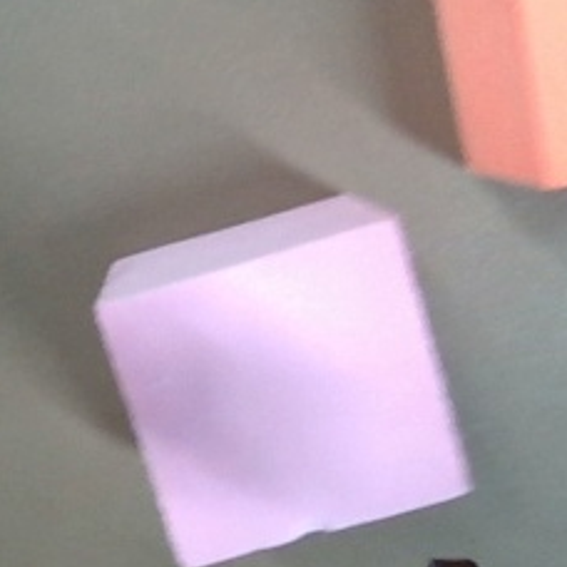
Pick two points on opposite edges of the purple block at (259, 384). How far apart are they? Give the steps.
True span ≈ 6.1 cm
Opposite edges: (133, 420), (430, 337)
Span in pixels = √((430 - 133)² + (420 - 337)²) = 308 px
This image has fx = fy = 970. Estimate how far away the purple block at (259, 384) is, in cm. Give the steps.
Distance = focal length × true span / span in pixels = 970 × 6.1 / 308 = 19.2 cm
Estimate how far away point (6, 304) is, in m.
0.250
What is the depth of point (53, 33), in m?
0.241
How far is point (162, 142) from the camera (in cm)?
24.5
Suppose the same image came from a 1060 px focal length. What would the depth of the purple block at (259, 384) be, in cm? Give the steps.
Distance = focal length × true span / span in pixels = 1060 × 6.1 / 308 = 21.0 cm
